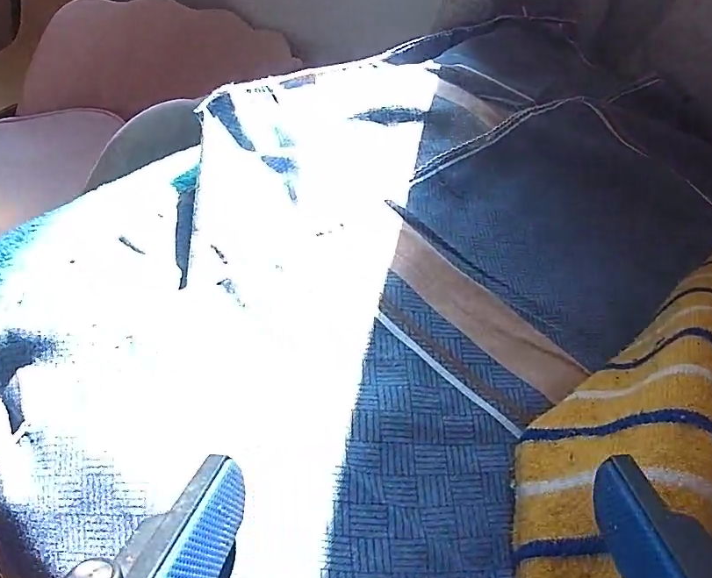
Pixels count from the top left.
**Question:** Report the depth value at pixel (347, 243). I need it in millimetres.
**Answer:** 216 millimetres

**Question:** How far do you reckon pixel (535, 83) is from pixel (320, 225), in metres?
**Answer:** 0.225 metres

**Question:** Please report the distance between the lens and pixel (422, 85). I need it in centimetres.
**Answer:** 31.4 centimetres

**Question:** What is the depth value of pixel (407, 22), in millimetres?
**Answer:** 630 millimetres

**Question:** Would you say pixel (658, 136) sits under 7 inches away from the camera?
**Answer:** no

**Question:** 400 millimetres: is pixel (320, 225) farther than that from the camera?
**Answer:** no

